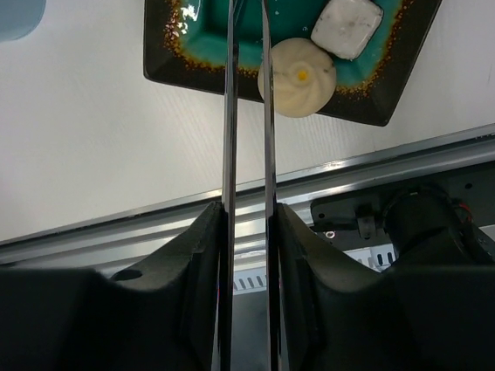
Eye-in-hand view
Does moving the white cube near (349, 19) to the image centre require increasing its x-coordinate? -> no
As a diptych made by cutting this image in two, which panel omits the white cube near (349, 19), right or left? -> left
